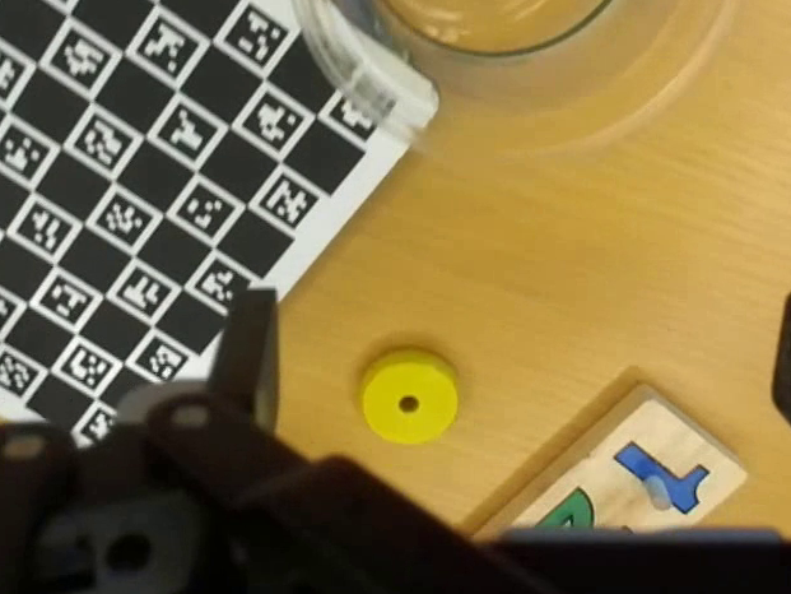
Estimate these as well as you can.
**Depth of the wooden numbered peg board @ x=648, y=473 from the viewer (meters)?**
The distance between the lens and the wooden numbered peg board @ x=648, y=473 is 0.344 m.

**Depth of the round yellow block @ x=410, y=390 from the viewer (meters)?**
The distance between the lens and the round yellow block @ x=410, y=390 is 0.340 m.

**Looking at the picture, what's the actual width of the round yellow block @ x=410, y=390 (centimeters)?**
The span of the round yellow block @ x=410, y=390 from edge to edge is 3.5 cm.

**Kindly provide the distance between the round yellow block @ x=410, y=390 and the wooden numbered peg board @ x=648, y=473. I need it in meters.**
The distance from the round yellow block @ x=410, y=390 to the wooden numbered peg board @ x=648, y=473 is 0.093 m.

